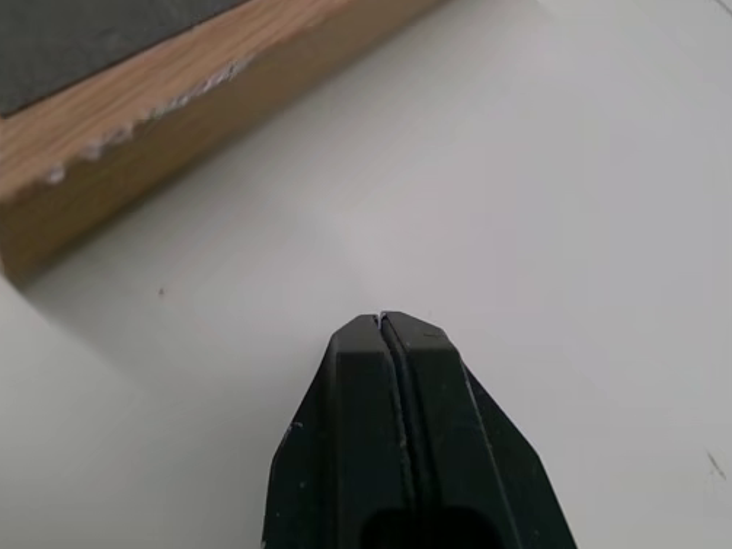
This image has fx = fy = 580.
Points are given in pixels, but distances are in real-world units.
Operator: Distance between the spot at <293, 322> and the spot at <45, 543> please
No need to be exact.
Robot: approx. 5 cm
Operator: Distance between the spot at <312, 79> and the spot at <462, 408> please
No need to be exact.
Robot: approx. 9 cm
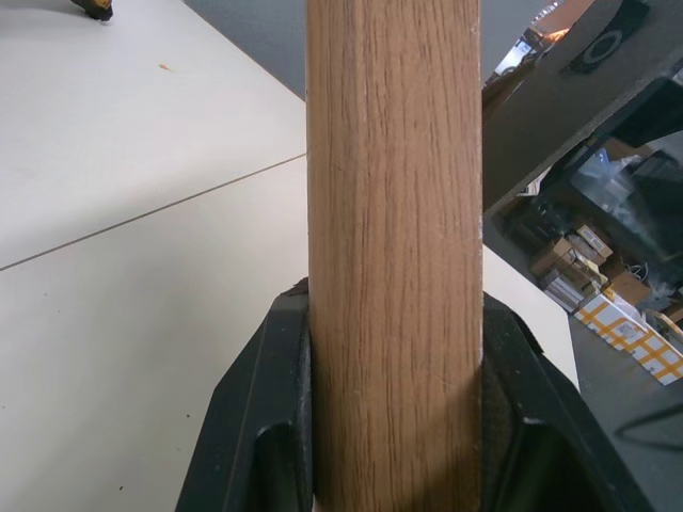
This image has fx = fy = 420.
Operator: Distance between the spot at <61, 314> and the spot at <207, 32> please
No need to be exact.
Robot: approx. 54 cm
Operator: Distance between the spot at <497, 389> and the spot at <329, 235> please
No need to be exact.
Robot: approx. 4 cm
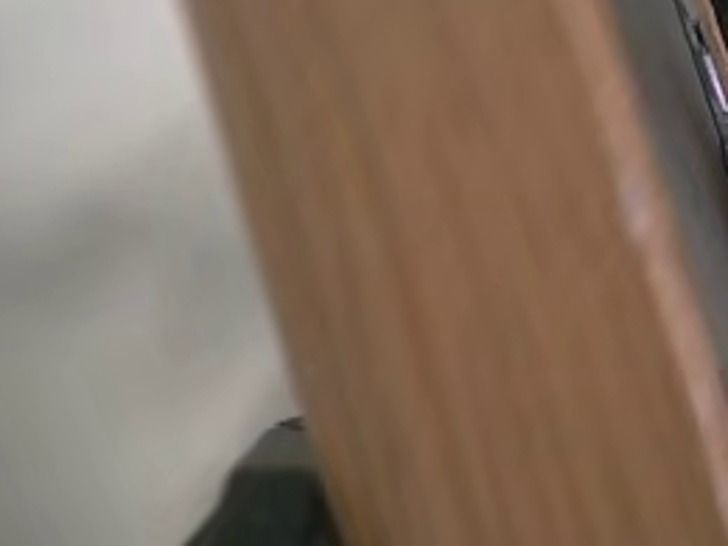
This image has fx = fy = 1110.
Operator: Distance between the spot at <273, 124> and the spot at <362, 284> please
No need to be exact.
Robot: approx. 1 cm
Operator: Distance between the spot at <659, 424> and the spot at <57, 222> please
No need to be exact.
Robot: approx. 24 cm
